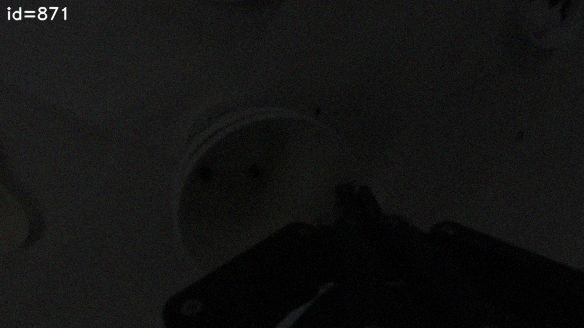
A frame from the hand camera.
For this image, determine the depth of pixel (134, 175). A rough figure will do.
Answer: ~10 inches
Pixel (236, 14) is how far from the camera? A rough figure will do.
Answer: ~9 inches
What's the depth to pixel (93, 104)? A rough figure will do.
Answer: ~9 inches
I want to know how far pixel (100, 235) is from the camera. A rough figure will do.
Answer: ~10 inches
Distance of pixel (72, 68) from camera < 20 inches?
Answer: Yes
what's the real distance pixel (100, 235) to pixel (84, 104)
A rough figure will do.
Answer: ~4 inches
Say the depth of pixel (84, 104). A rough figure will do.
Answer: ~9 inches
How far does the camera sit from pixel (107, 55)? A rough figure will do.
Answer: ~8 inches
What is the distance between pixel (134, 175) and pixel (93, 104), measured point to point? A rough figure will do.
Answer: ~2 inches
